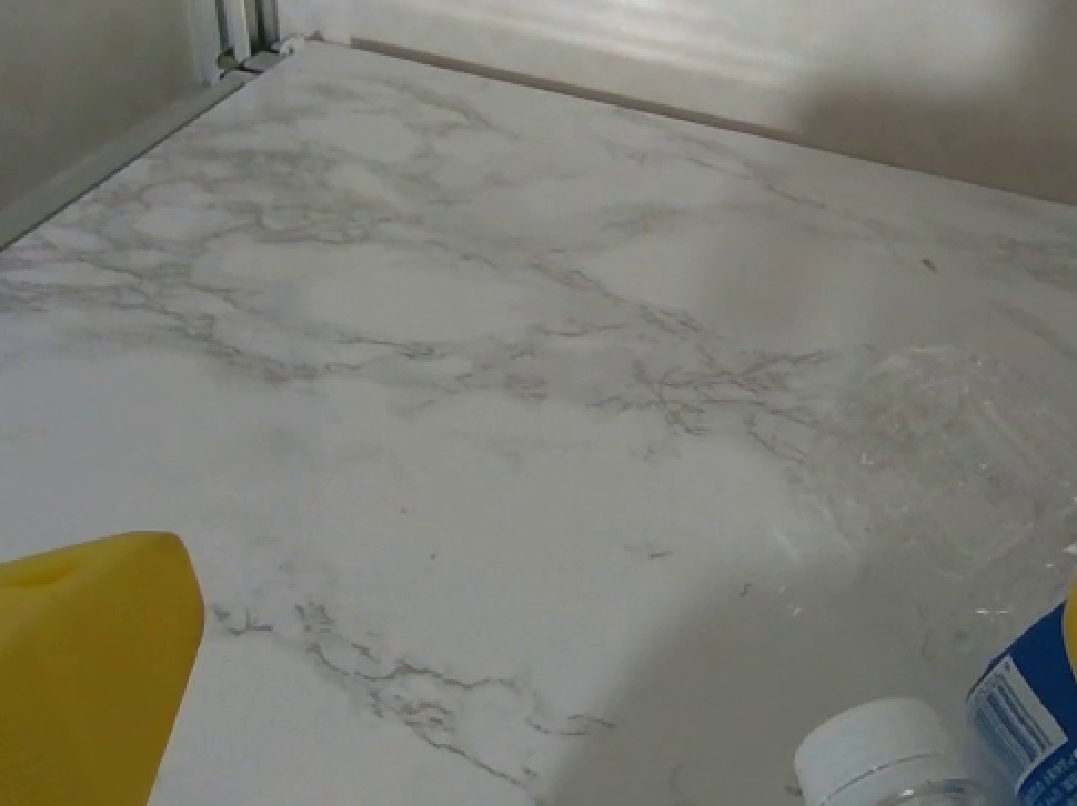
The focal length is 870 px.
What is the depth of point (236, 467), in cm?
23.9
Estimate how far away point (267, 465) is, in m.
0.241
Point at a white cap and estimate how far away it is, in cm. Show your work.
Position in the image: (884, 749)
Edge pixels: (802, 787), (944, 729)
Size in the image = √((944 − 802)² + (787 − 729)²) = 153 px
True size ≈ 2.9 cm
Distance = focal length × true size / size in the image = 870 × 2.9 / 153 = 16.5 cm
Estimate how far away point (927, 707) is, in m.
0.168
